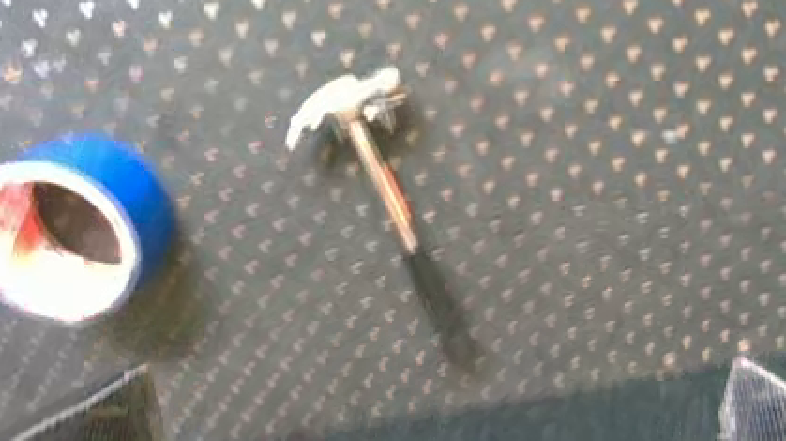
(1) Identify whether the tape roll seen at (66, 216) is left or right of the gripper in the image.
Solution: Going by the photo, left.
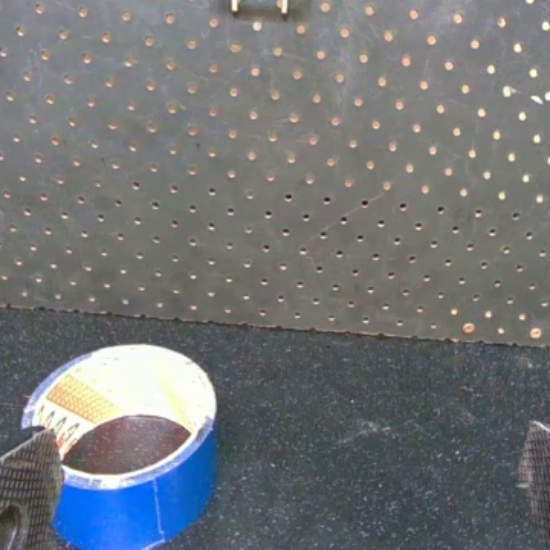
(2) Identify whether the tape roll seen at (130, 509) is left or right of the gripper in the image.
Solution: Going by the photo, left.
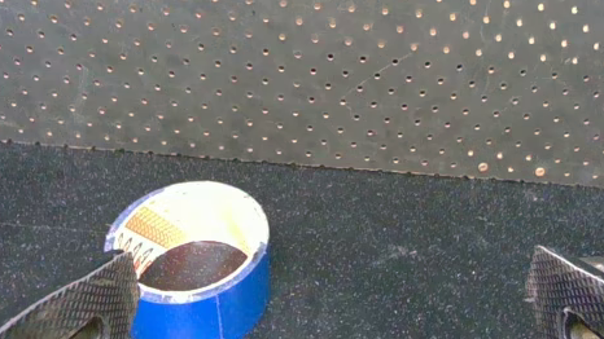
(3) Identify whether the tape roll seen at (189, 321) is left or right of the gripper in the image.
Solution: Going by the photo, left.
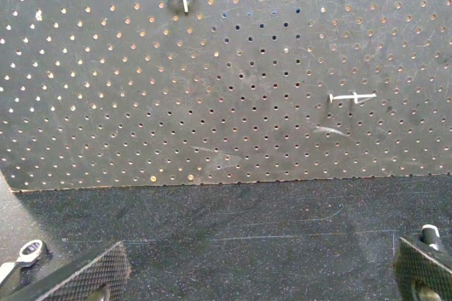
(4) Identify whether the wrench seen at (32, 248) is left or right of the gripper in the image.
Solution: Going by the photo, left.
